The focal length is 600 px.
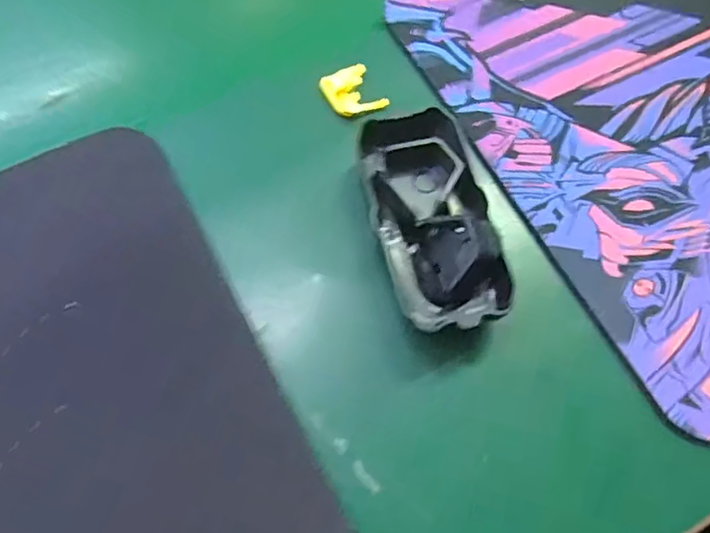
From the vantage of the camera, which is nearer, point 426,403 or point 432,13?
point 426,403

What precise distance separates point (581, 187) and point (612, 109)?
0.053 meters

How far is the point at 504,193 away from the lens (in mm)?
311

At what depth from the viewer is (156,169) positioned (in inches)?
12.41

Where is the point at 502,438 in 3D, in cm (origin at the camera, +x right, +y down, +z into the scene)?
(6.7, 7.9, 27.2)

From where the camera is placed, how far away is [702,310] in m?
0.288

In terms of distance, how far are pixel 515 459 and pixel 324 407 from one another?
9.0cm

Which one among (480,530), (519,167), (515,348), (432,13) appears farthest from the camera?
(432,13)

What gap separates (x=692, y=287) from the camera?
29.3cm

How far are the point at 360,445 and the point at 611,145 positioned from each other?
20.4 cm

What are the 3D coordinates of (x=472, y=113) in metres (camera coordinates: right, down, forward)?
(0.063, -0.082, 0.332)

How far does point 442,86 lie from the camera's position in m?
0.337

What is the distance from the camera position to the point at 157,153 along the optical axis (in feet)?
1.048

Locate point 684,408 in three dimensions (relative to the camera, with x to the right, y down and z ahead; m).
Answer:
(0.148, 0.064, 0.269)

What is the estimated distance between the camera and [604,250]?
29.9 centimetres

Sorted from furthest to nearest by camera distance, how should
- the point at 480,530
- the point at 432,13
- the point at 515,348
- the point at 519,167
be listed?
the point at 432,13 → the point at 519,167 → the point at 515,348 → the point at 480,530

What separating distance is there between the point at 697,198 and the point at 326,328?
202mm

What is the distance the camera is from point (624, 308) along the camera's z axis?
287 millimetres

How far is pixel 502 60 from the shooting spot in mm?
344

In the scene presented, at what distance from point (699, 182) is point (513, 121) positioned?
10.0 centimetres

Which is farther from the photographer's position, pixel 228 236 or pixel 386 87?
pixel 386 87

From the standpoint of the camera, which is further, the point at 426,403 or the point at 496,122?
the point at 496,122

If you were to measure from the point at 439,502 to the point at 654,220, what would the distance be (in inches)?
6.97
